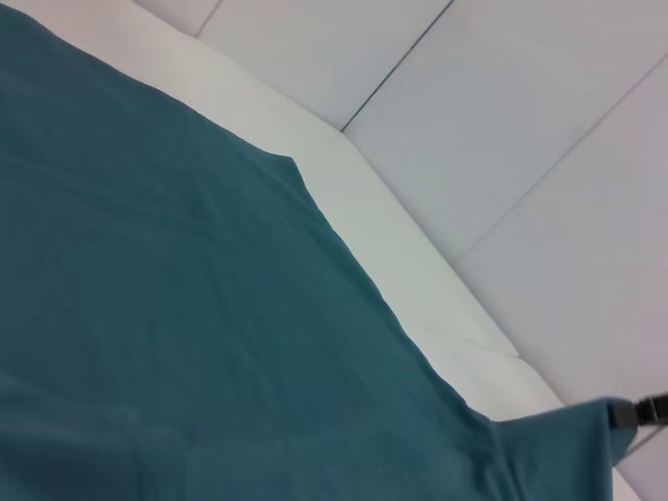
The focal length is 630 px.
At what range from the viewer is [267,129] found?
2.902 feet

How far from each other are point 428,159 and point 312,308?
2.187 ft

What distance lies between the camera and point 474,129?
1093mm

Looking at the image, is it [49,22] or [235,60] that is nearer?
[49,22]

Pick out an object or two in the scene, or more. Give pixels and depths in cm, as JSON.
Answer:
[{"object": "shirt", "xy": [189, 344], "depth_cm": 38.5}]

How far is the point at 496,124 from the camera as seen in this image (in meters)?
1.07

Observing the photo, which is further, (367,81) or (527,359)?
(367,81)

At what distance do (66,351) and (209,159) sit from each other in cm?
35.5

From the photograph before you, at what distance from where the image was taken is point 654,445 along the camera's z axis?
827 millimetres

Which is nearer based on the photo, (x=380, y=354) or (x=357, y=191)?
(x=380, y=354)

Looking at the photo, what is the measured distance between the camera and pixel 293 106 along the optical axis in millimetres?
1118

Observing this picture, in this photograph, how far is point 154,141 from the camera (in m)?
0.58

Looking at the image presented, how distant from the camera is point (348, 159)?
3.672 feet

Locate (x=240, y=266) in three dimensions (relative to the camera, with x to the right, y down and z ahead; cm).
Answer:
(-7.0, 1.0, 51.0)

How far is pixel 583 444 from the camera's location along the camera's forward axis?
1.702 ft

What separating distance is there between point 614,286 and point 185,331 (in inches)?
27.78

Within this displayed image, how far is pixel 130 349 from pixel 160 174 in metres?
0.23

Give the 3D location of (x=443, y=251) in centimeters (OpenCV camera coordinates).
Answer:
(19.9, -0.7, 109.1)
